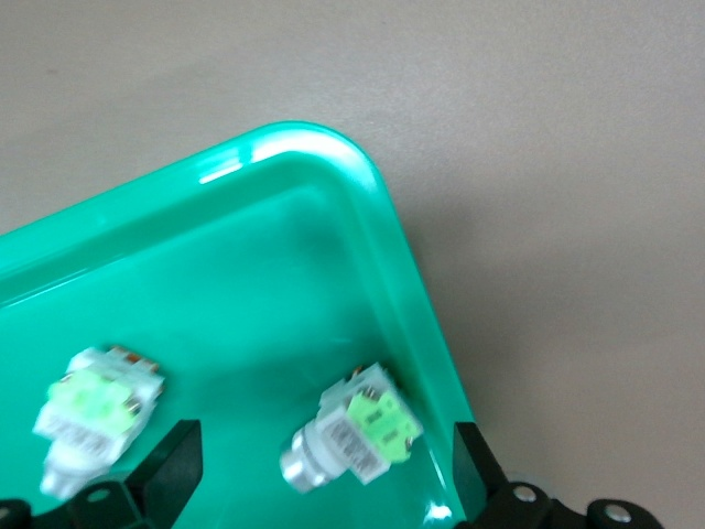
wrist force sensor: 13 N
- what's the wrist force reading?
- The wrist force sensor reads 13 N.
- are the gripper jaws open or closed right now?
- The jaws are open, with a wide gap between them.
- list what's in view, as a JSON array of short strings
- ["green tray", "white and clear part with green label", "white and clear part with green label", "black gripper finger", "black gripper finger", "grey surface"]
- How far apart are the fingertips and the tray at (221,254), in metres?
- approximately 0.094m
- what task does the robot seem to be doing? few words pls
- Picking small parts from a tray
